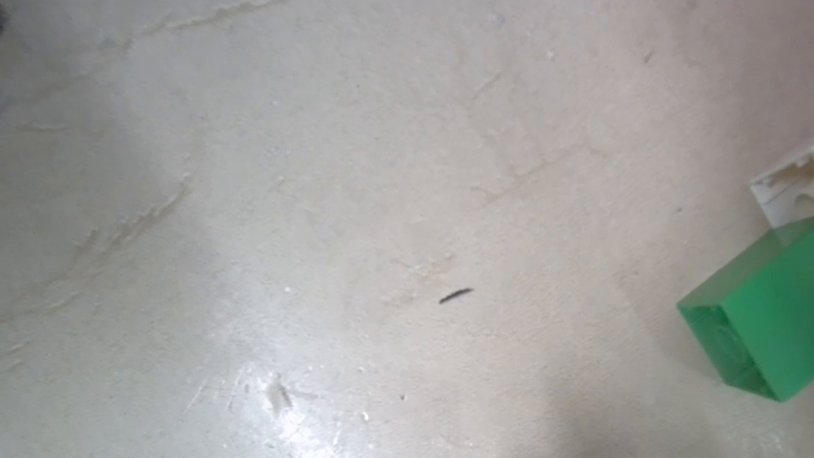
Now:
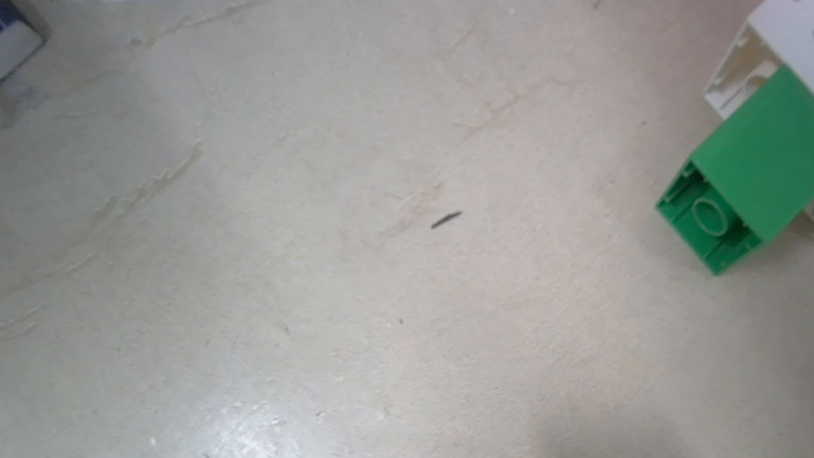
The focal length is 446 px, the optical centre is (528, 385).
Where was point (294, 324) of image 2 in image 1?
[292, 389]
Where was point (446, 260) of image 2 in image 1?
[452, 338]
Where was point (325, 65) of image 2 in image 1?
[331, 99]
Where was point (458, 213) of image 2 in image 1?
[468, 289]
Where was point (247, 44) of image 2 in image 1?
[241, 61]
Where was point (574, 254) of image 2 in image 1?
[586, 346]
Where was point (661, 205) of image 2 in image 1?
[684, 307]
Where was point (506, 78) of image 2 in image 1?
[535, 138]
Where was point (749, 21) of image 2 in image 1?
[812, 150]
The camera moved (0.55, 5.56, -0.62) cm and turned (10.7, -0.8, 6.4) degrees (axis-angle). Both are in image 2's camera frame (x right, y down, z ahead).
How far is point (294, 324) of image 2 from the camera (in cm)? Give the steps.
Same point in image 1: (292, 389)
Lens distortion: small
Without the rotation = (292, 389) rotated by (-10.7, 0.8, -6.4) degrees = (301, 500)
Shift in y = 500 - 324 = 176 px
Pixels from centre = 500 - 385 = 115 px
Depth = (focal length × move down - pixels from centre × move ahead) / shift = (446 × 5.56 - 115 × (-0.62)) / 176 = (2479.76 - (-71.3)) / 176 = 2551.06 / 176 = 14.5 cm
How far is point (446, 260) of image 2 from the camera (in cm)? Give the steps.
Same point in image 1: (452, 338)
Lens distortion: small, but non-square pixels can throw off triangulation
Depth ≈ 15.2 cm
